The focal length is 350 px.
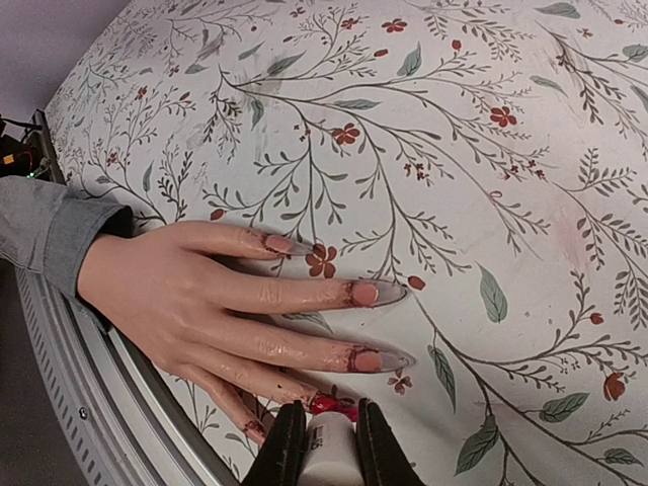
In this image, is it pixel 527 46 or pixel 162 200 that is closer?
pixel 527 46

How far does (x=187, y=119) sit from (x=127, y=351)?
7.13 inches

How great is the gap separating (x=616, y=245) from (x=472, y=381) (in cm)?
9.3

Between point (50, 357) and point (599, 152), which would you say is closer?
point (599, 152)

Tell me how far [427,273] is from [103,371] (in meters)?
0.233

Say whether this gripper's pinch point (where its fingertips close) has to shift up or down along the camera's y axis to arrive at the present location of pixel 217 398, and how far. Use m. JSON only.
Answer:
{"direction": "down", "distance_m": 0.027}

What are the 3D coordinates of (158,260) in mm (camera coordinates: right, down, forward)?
(-91, 11, 172)

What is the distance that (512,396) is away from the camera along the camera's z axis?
0.399ft

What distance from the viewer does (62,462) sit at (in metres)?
0.201

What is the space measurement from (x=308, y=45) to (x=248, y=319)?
7.69 inches

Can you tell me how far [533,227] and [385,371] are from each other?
94 mm

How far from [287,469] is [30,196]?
326mm

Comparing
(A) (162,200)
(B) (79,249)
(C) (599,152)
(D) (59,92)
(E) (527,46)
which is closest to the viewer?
(C) (599,152)

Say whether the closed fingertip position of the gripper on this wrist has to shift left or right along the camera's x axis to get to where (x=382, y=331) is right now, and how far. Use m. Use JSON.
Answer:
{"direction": "right", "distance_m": 0.024}

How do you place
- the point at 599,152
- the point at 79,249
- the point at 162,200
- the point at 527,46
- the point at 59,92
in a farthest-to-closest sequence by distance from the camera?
the point at 59,92, the point at 162,200, the point at 79,249, the point at 527,46, the point at 599,152

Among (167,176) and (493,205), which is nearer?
(493,205)

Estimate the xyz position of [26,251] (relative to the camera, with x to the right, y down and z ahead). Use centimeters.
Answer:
(-24.8, 0.9, 21.2)

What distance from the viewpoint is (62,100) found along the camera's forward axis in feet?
1.381

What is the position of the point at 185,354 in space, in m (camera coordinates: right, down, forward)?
(-0.070, 0.057, 0.158)

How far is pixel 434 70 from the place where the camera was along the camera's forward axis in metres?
0.181

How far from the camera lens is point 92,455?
0.189 metres

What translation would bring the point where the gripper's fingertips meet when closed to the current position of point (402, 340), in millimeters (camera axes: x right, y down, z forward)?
(33, -8, 53)

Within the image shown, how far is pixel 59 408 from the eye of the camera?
21.6cm

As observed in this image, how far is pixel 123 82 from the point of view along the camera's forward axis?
1.081 ft

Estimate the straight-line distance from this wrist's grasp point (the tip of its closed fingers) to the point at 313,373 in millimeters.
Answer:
63

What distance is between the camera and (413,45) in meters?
0.193

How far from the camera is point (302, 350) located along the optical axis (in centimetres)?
14.3
